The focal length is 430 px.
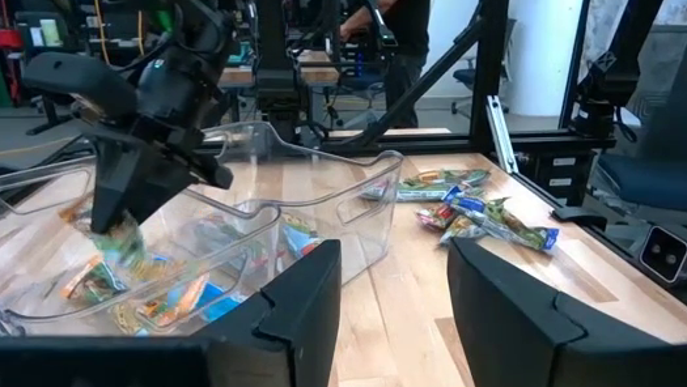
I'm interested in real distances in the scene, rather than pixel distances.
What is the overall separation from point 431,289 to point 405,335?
6.9 centimetres

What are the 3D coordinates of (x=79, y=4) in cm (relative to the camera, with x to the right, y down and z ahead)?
(-225.4, -161.5, 363.9)

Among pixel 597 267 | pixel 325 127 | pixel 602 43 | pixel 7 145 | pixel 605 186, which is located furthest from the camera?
pixel 7 145

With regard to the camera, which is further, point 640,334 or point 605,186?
point 605,186

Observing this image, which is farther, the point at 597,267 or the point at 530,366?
the point at 597,267

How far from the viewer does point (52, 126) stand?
391.0cm

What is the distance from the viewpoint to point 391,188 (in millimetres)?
415

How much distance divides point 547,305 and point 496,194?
1.888ft

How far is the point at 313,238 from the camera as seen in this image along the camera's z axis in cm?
36.9

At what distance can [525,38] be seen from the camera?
11.465ft

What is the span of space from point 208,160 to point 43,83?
0.141m

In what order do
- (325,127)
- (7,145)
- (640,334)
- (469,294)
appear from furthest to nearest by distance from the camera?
(7,145), (325,127), (469,294), (640,334)

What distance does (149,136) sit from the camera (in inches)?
12.74

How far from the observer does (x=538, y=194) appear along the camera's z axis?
60.8 cm

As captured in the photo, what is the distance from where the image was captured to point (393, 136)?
2.659 ft

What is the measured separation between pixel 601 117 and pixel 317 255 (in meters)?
0.904

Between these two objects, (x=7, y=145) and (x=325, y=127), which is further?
(x=7, y=145)

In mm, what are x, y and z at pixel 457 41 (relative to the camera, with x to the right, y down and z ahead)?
(202, -270, 737)

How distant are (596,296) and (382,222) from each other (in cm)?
21.1

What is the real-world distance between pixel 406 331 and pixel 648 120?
200.0cm

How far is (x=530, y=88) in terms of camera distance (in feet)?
11.628

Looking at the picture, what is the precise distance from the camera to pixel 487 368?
0.081m

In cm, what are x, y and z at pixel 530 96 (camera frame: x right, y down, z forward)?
(161.9, -84.2, 357.4)
